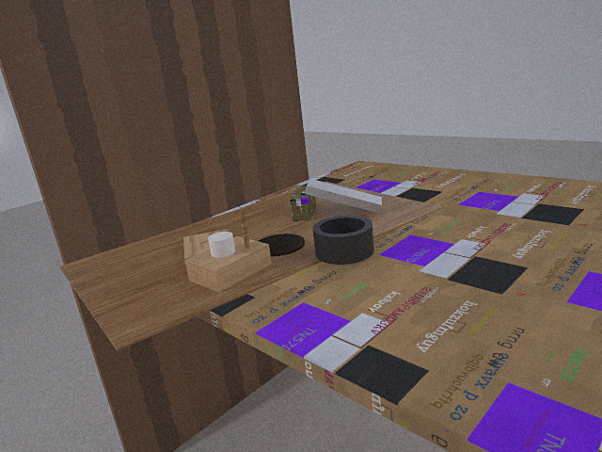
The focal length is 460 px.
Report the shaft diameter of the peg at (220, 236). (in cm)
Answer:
4.0
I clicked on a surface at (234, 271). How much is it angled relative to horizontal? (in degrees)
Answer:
90
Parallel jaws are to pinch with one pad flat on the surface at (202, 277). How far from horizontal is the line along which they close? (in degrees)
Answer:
0
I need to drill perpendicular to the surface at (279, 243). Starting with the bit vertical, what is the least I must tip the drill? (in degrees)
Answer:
0
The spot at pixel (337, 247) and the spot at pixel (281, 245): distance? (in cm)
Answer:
13.9
